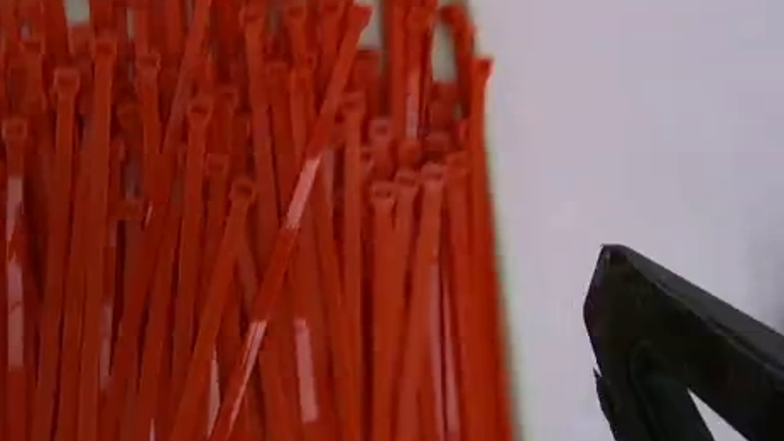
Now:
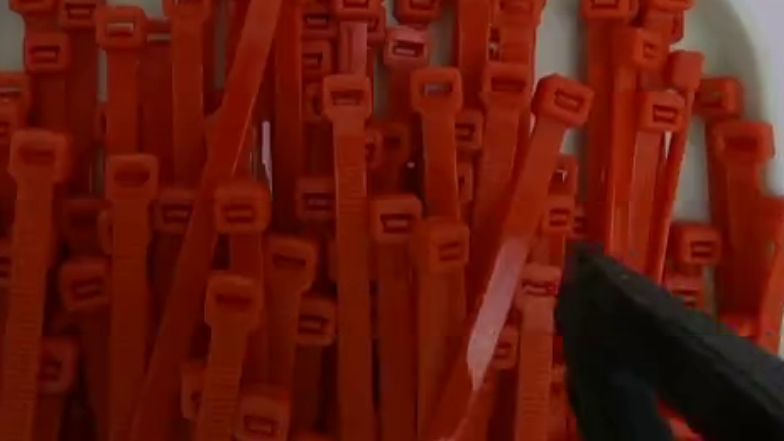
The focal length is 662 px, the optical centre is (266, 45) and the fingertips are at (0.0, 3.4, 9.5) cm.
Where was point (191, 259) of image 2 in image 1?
[179, 98]
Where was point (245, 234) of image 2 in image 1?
[204, 81]
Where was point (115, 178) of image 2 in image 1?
[140, 63]
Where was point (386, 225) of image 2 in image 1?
[271, 75]
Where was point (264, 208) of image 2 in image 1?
[213, 72]
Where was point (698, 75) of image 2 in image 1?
[437, 1]
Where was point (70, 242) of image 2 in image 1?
[119, 98]
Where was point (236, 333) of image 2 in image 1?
[201, 124]
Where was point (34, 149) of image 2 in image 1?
[102, 46]
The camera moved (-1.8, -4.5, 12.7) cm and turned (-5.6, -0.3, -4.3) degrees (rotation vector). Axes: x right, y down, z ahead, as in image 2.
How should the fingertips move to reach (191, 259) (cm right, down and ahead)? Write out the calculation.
In image 1: (179, 98)
Lens distortion: small
Corrected for the turn = (179, 98) rotated by (5.6, 0.3, 4.3) degrees = (181, 27)
Disparity in y = 27 - 259 = -232 px
Pixels from centre = 27 - 45 = -18 px
Depth = (focal length × move down - pixels from centre × move ahead) / disparity = (662 × (-4.5) - (-18) × 12.7) / (-232) = (-2979 - (-228.6)) / (-232) = -2750.4 / (-232) = 11.9 cm
Right of the camera = (x - centre x) × depth / focal length = (191 - 266) × 11.9 / 662 = -1.3 cm
Down from the camera = (y - centre y) × depth / focal length = (259 - 45) × 11.9 / 662 = 3.8 cm
From the fingertips = (right, down, depth) - fingertips = (-1.3, 3.8, 11.9) - (0.0, 3.4, 9.5) = (-1.3, 0.4, 2.4) cm
Between the fingers? no
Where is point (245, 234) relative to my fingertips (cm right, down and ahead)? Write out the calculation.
In image 1: (204, 81)
Lens distortion: small
Corrected for the turn = (204, 81) rotated by (5.6, 0.3, 4.3) degrees = (207, 12)
Disparity in y = 12 - 234 = -222 px
Pixels from centre = 12 - 45 = -33 px
Depth = (focal length × move down - pixels from centre × move ahead) / disparity = (662 × (-4.5) - (-33) × 12.7) / (-222) = (-2979 - (-419.1)) / (-222) = -2559.9 / (-222) = 11.5 cm
Right of the camera = (x - centre x) × depth / focal length = (245 - 266) × 11.5 / 662 = -0.4 cm
Down from the camera = (y - centre y) × depth / focal length = (234 - 45) × 11.5 / 662 = 3.3 cm
From the fingertips = (right, down, depth) - fingertips = (-0.4, 3.3, 11.5) - (0.0, 3.4, 9.5) = (-0.4, -0.1, 2.0) cm
Between the fingers? no
